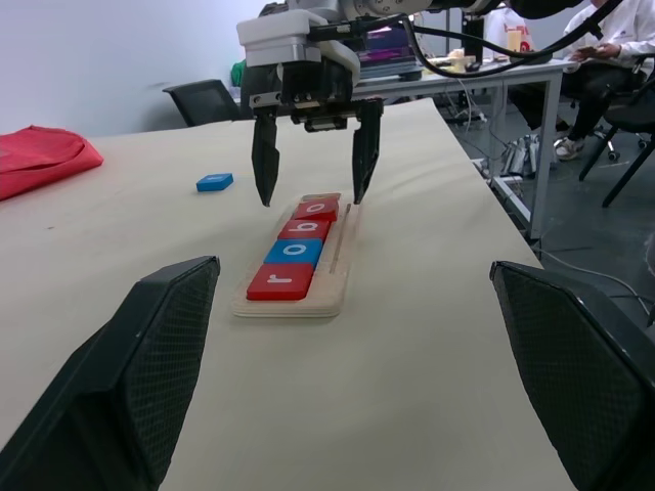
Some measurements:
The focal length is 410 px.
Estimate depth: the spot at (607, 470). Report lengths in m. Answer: Approximately 0.06 meters.
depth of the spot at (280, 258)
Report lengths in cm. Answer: The camera is 26 centimeters from the spot at (280, 258).
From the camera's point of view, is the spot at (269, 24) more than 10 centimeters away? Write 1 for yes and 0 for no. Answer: 1
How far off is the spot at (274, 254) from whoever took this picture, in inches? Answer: I'd say 11 inches.
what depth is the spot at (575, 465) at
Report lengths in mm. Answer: Approximately 69 millimeters.
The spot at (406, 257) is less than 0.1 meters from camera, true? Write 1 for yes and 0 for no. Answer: 0
